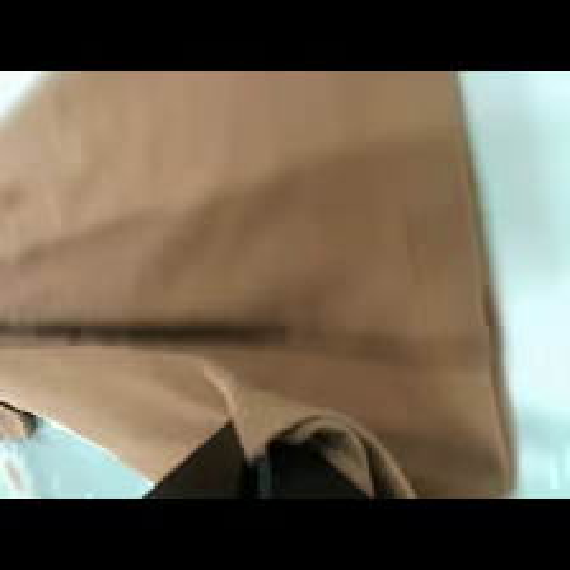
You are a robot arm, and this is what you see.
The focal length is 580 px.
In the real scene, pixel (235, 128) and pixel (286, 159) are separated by 28 millimeters, point to point.
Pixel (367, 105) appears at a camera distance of 198 millimeters.
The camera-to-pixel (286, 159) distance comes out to 226 millimeters.
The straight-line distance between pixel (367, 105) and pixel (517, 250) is 69 millimeters.
